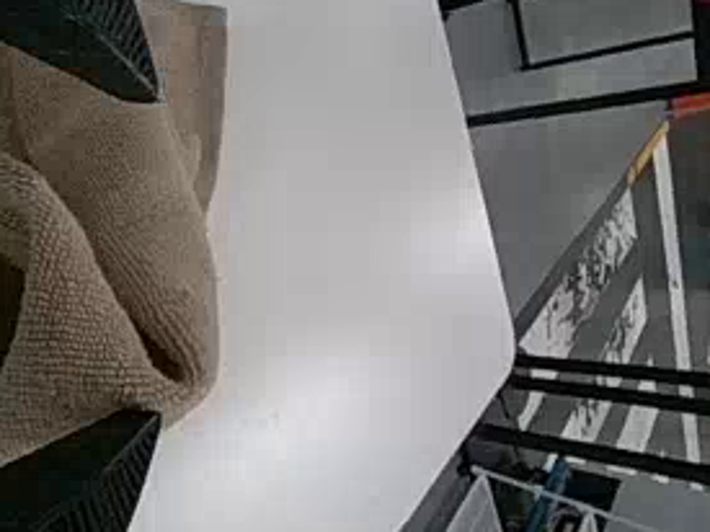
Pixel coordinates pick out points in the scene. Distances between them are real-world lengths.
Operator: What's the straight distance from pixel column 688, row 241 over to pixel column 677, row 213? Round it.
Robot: 0.5 metres
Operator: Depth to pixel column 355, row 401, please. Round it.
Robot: 0.5 metres
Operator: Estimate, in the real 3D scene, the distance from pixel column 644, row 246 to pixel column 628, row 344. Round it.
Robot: 0.8 metres
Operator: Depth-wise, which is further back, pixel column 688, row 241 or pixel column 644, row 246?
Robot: pixel column 688, row 241
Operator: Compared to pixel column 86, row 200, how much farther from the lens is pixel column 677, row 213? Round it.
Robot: 4.9 metres
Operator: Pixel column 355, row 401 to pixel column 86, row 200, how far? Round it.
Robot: 0.3 metres
